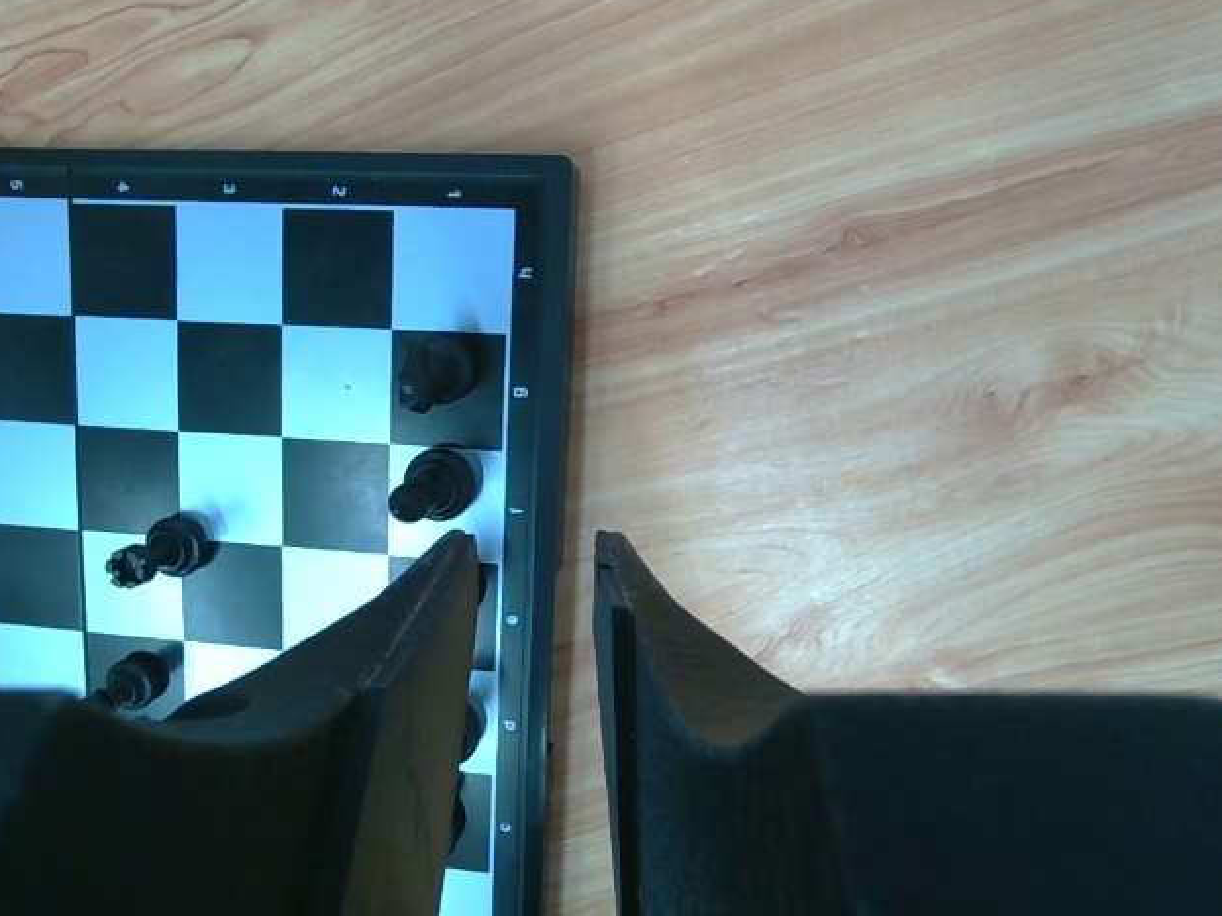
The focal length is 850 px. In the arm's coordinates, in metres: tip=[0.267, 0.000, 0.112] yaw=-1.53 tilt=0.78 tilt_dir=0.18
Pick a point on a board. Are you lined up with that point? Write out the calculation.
Board: pixel (126, 318)
Going straight down, the gripper lands at: (590, 477)
Error right in the picture ≈ -0.131 m
Error up in the picture ≈ 0.044 m
Picture right, in the arm's axes = (cos(yaw), sin(yaw)) = (cos(-1.53), sin(-1.53)) = (0.041, -0.999)
Picture up, in the arm's axes = (-sin(yaw), cos(yaw)) = (0.999, 0.041)
Move = error right * picture right + error up * picture up = -0.131 * (0.041, -0.999) + 0.044 * (0.999, 0.041) = (0.039, 0.133) m
Target = tip + move = (0.267, 0.000) + (0.039, 0.133) = (0.306, 0.133) m
Length of the move = sqrt(0.039^2 + 0.133^2) = 0.139 m
Lined up (within 0.02 m)? 0.139 >= 0.02, so no
